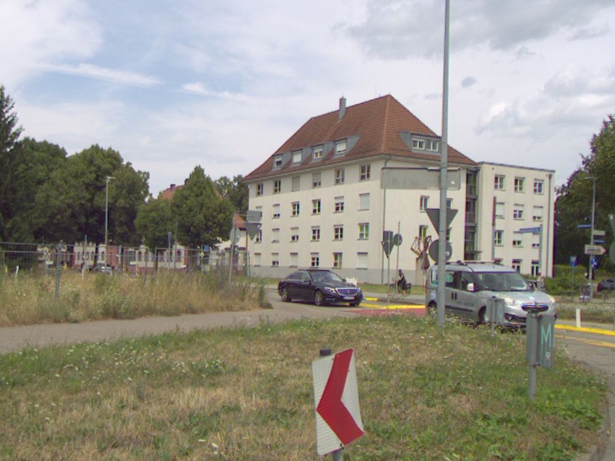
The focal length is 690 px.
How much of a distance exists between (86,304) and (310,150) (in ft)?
200

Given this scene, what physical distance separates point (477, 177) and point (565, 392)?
222 feet

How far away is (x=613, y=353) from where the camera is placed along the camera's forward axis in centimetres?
1467

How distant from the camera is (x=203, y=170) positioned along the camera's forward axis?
228 feet

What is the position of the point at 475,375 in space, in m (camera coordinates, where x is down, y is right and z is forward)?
(1.78, 2.06, 9.32)

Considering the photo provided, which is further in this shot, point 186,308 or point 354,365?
point 186,308

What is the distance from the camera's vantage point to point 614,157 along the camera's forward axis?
41.9m

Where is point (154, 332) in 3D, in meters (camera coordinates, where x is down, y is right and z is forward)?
(2.16, -3.35, 14.87)

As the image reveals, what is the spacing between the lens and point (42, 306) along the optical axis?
52.1 feet

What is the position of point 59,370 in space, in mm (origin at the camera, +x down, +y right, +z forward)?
(1788, -3269, 8698)

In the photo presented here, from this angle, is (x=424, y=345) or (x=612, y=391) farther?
(x=424, y=345)

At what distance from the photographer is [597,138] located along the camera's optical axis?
4495 cm

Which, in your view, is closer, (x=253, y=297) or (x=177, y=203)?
(x=253, y=297)

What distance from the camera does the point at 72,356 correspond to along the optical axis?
932 cm

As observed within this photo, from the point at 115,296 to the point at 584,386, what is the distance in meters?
12.3

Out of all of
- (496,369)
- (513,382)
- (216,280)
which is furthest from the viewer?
(216,280)

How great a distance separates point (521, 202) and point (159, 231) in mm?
37445

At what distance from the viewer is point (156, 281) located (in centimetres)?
2137

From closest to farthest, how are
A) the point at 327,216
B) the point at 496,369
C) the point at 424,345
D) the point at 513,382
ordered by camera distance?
the point at 513,382
the point at 496,369
the point at 424,345
the point at 327,216

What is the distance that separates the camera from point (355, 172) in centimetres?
6954

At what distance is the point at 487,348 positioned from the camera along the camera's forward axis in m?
12.5

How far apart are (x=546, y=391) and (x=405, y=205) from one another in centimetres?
6135

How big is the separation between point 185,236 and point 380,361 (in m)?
59.2
